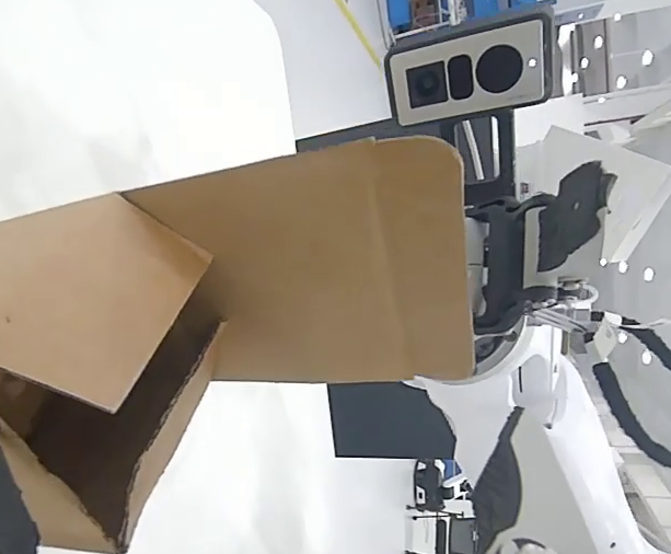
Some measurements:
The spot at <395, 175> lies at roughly 15.5 cm from the camera.
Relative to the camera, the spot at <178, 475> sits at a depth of 31.0 cm.
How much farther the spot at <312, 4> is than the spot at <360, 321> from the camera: 351.7 cm.
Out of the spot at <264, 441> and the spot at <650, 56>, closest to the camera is the spot at <264, 441>.
